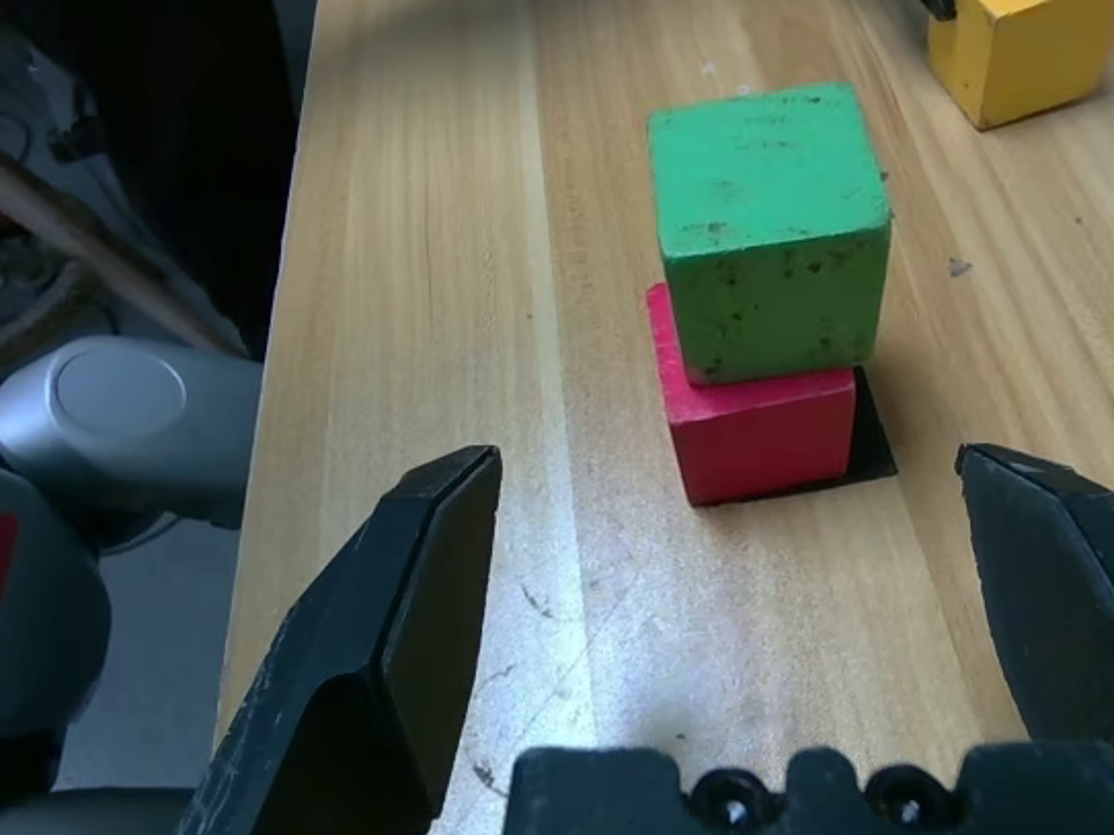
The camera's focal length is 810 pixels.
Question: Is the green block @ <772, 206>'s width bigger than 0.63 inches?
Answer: yes

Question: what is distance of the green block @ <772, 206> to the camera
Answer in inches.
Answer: 5.5 inches

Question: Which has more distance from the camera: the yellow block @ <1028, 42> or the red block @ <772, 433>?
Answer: the yellow block

